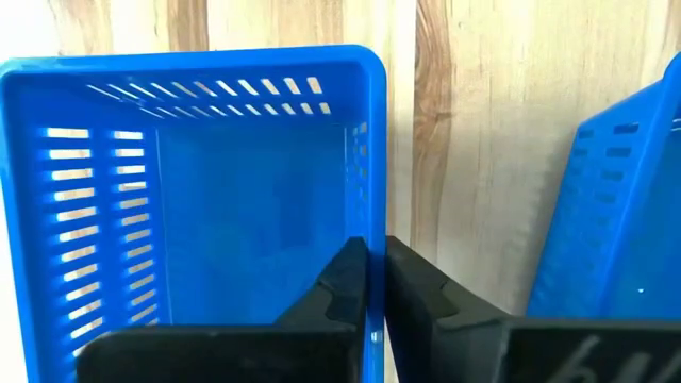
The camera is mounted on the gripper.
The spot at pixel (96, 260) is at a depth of 12.5 cm.
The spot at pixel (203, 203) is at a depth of 15.4 cm.
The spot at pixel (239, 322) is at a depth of 16.3 cm.
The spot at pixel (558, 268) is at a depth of 12.6 cm.
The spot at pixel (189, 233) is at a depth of 15.6 cm.
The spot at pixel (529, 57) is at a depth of 13.8 cm.
